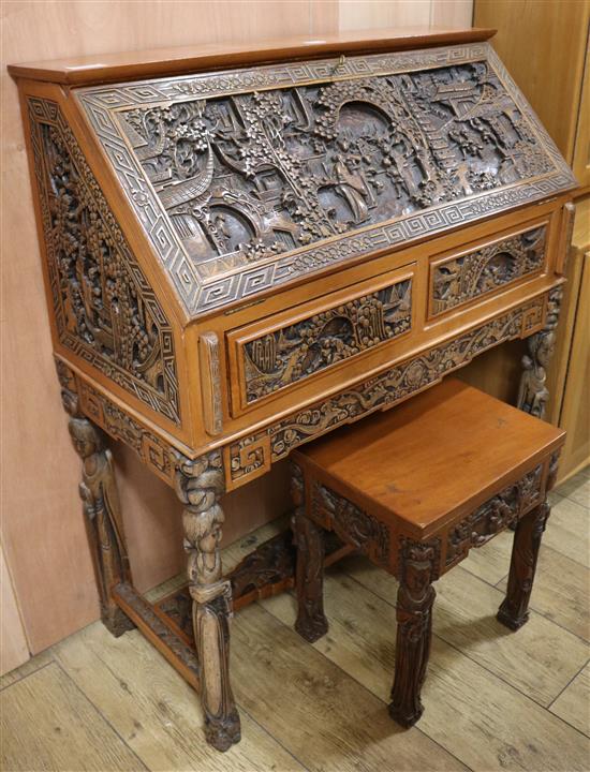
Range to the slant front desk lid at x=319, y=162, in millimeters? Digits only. 2194
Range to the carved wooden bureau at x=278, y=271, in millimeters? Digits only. 2025
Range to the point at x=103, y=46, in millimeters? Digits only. 2238
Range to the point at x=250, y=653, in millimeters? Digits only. 2602
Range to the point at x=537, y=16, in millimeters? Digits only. 2628
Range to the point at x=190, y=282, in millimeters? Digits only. 1934
